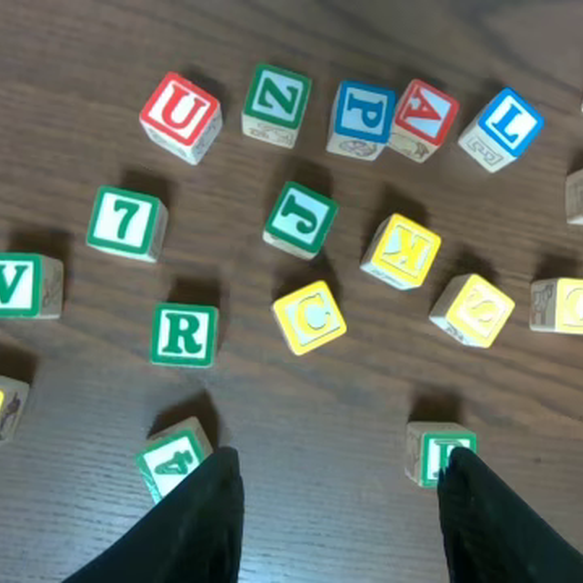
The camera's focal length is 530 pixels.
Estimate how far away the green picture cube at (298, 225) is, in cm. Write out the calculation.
True size ≈ 3.2 cm
Endpoints: (287, 250), (313, 193)
Size in pixels = √((313 − 287)² + (250 − 193)²) = 63 px
Depth = focal length × true size / size in pixels = 530 × 3.2 / 63 = 26.9 cm
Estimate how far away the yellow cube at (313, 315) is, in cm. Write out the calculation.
True size ≈ 3.0 cm
Endpoints: (281, 331), (336, 305)
Size in pixels = √((336 − 281)² + (331 − 305)²) = 61 px
Depth = focal length × true size / size in pixels = 530 × 3.0 / 61 = 26.1 cm
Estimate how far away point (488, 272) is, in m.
0.315
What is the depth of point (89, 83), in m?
0.285
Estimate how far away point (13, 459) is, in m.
0.269
